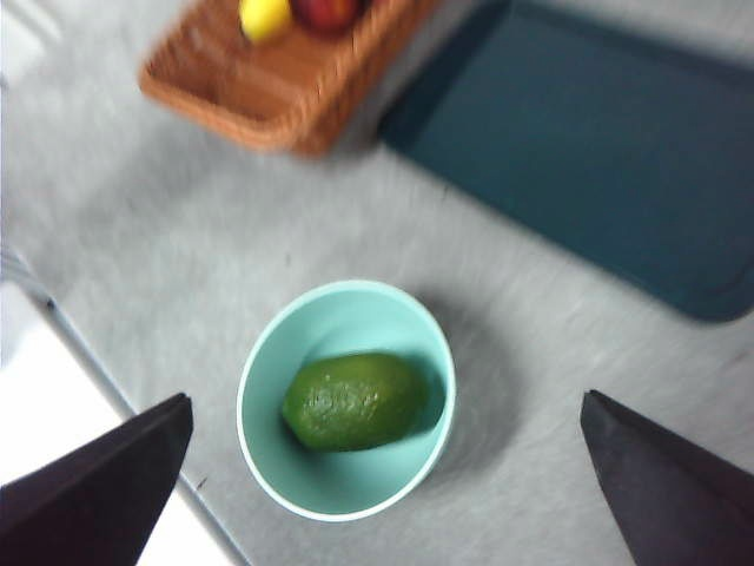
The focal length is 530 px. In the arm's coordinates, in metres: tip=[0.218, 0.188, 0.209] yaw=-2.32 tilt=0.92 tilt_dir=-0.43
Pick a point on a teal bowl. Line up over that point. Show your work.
Teal bowl: pixel (265, 389)
Spot straight below the gripper: (521, 493)
Offset right in the image ~ -0.125 m
Offset up in the image ~ 0.052 m
Image right, in the arm's axes = (cos(yaw), sin(yaw)) = (cos(-2.32), sin(-2.32)) = (-0.681, -0.732)
Image up, in the arm's axes = (-sin(yaw), cos(yaw)) = (0.732, -0.681)
Move = offset right * image right + offset up * image up = -0.125 * (-0.681, -0.732) + 0.052 * (0.732, -0.681) = (0.123, 0.056) m
Target = tip + move = (0.218, 0.188) + (0.123, 0.056) = (0.341, 0.244) m
Distance to move = sqrt(0.123**2 + 0.056**2) = 0.135 m
Lined up before moving (within 0.02 m)? 0.135 >= 0.02, so no
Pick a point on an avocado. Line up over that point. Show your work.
Avocado: pixel (355, 400)
Spot straight below the gripper: (521, 493)
Offset right in the image ~ -0.068 m
Offset up in the image ~ 0.039 m
Image right, in the arm's axes = (cos(yaw), sin(yaw)) = (cos(-2.32), sin(-2.32)) = (-0.681, -0.732)
Image up, in the arm's axes = (-sin(yaw), cos(yaw)) = (0.732, -0.681)
Move = offset right * image right + offset up * image up = -0.068 * (-0.681, -0.732) + 0.039 * (0.732, -0.681) = (0.075, 0.023) m
Target = tip + move = (0.218, 0.188) + (0.075, 0.023) = (0.293, 0.211) m
Distance to move = sqrt(0.075**2 + 0.023**2) = 0.078 m
Lined up before moving (within 0.02 m)? 0.078 >= 0.02, so no
